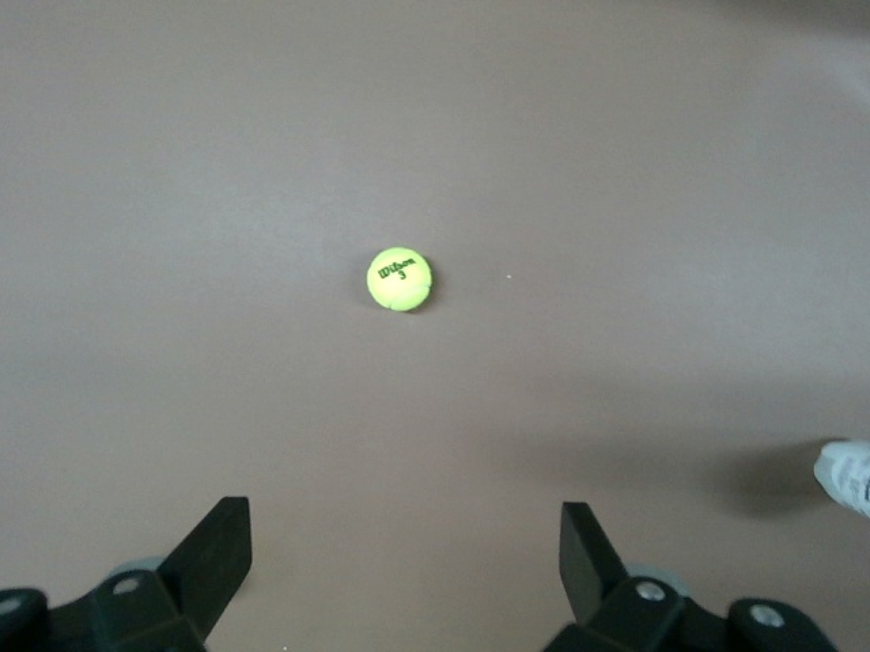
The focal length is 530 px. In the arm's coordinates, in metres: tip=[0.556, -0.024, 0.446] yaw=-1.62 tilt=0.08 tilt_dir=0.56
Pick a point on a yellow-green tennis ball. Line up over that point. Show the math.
Yellow-green tennis ball: pixel (400, 275)
Going straight down, the gripper lands at: (449, 375)
Error right in the image ≈ -0.047 m
Error up in the image ≈ 0.114 m
Image right, in the arm's axes = (cos(yaw), sin(yaw)) = (cos(-1.62), sin(-1.62)) = (-0.049, -0.999)
Image up, in the arm's axes = (-sin(yaw), cos(yaw)) = (0.999, -0.049)
Move = error right * image right + error up * image up = -0.047 * (-0.049, -0.999) + 0.114 * (0.999, -0.049) = (0.116, 0.041) m
New position = tip + move = (0.556, -0.024) + (0.116, 0.041) = (0.672, 0.017) m
Length of the move = sqrt(0.116^2 + 0.041^2) = 0.123 m
Lined up already (within 0.02 m)? 0.123 >= 0.02, so no
